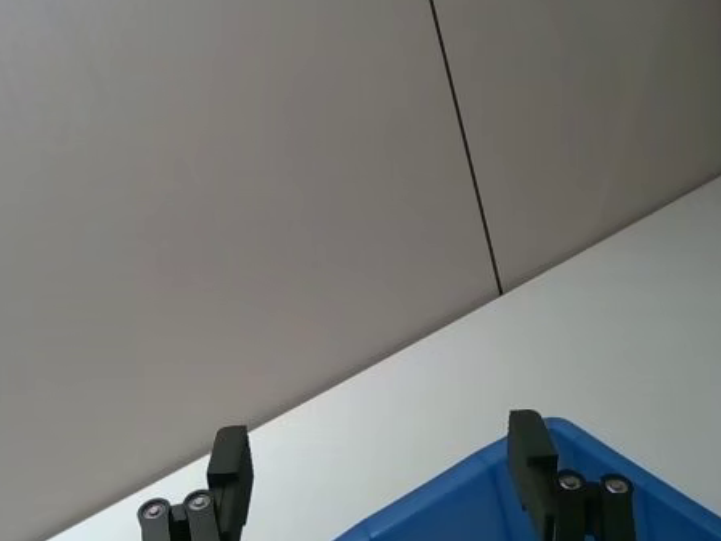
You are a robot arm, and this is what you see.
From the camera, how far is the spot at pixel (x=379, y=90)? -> About 22in.
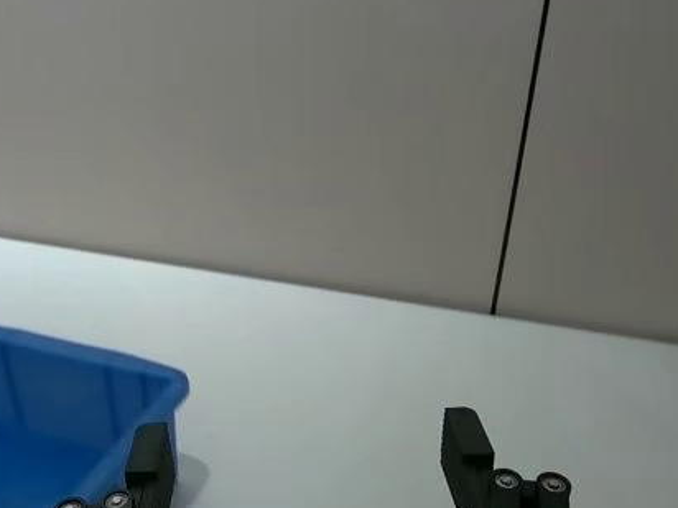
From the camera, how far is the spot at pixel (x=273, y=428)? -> About 17in.
